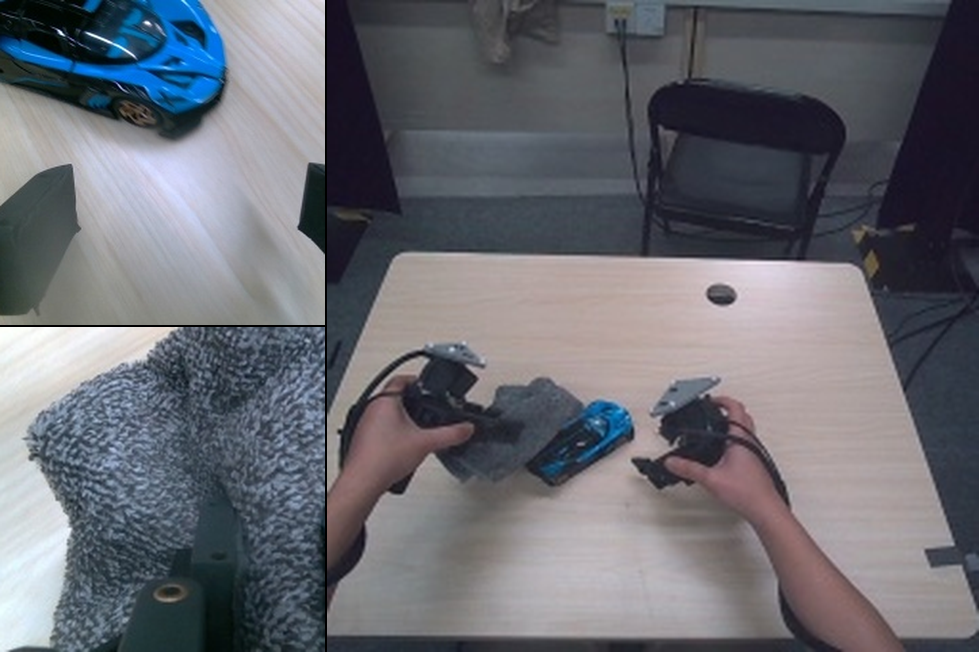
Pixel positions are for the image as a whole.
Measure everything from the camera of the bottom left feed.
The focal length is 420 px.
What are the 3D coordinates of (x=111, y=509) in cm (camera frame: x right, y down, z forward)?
(-1.1, 0.5, 9.5)

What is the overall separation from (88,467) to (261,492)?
1.56 inches

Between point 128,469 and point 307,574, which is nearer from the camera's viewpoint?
point 307,574

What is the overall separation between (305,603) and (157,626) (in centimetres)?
2.9

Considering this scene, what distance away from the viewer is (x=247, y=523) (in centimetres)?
8.2

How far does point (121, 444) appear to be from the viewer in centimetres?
9.8

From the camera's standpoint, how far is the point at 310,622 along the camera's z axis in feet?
0.236

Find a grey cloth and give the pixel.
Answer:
(232,415)

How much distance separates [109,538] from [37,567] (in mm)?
89

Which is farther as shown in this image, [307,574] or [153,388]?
[153,388]

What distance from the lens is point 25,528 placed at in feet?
0.589

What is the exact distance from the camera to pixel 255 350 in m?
0.085

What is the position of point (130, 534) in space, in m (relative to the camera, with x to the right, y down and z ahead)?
(-0.007, 0.010, 0.094)

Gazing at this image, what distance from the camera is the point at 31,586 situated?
6.74 inches

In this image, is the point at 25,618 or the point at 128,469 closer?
the point at 128,469

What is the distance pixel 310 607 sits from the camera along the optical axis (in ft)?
0.238

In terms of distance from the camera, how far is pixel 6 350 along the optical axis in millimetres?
210

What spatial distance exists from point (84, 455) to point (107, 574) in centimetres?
2.7
